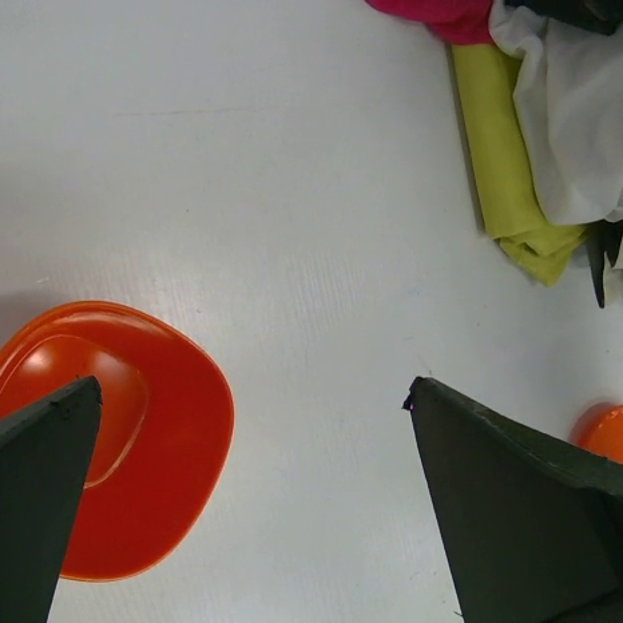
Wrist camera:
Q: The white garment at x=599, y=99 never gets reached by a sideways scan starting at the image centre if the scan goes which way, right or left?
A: Left.
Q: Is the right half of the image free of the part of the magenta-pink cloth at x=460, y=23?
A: No.
